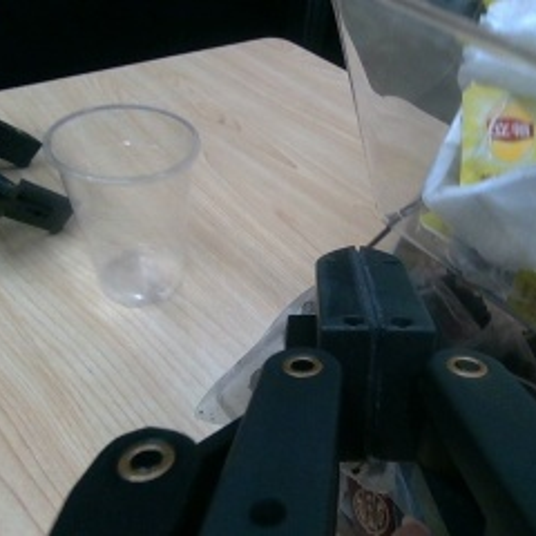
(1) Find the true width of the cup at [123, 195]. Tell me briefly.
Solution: The width across the cup at [123, 195] works out to 2.3 inches.
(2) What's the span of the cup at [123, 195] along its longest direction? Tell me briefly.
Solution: The longest visible dimension of the cup at [123, 195] is 4.0 inches.
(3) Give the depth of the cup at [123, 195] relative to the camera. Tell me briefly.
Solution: The distance between the lens and the cup at [123, 195] is 8.5 inches.
